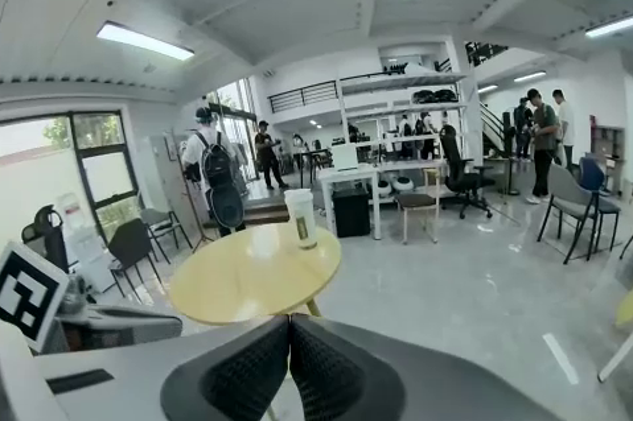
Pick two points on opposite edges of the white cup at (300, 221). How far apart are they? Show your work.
True span ≈ 18.6 cm
Edge pixels: (297, 189), (303, 247)
Span in pixels = √((303 - 297)² + (247 - 189)²) = 58 px
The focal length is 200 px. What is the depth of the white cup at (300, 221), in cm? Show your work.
Depth = focal length · true span / span in pixels = 200 · 18.6 / 58 = 64.1 cm
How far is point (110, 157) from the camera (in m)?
2.57
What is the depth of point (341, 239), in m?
2.23
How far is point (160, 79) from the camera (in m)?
2.70
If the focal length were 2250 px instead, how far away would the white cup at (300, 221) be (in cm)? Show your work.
Depth = focal length · true span / span in pixels = 2250 · 18.6 / 58 = 721.6 cm
